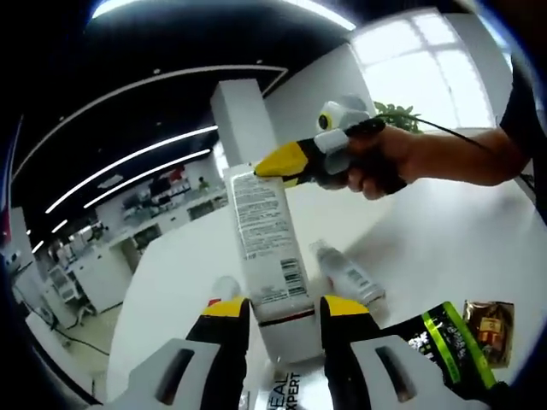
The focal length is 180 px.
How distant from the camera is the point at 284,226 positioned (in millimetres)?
145

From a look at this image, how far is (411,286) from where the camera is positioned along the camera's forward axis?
0.132 metres

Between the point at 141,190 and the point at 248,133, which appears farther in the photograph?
the point at 141,190

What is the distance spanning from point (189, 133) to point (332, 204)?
194.36 inches

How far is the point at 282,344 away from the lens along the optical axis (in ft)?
0.357

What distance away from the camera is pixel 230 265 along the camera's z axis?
29.4cm

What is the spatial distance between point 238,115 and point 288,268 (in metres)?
3.000

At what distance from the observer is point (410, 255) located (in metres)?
0.172

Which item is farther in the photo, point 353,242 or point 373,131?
point 353,242

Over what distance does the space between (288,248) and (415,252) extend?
0.161 metres

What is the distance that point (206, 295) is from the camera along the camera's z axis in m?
0.223

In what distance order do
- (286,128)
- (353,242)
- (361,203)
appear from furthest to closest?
(286,128) → (361,203) → (353,242)

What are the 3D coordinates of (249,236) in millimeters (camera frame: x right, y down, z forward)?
(-26, 16, 138)

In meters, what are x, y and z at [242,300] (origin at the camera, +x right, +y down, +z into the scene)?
(-0.025, 0.052, 0.101)

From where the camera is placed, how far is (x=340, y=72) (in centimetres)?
209.4

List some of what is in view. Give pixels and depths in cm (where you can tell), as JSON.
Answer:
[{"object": "white table", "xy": [445, 238]}, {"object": "small brown packet", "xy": [490, 327]}, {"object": "big white tube", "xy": [266, 256], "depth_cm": 13.3}, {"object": "small clear bottle", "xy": [346, 272]}]

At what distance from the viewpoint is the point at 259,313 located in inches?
4.53

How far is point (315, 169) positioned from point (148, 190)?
5.335 metres
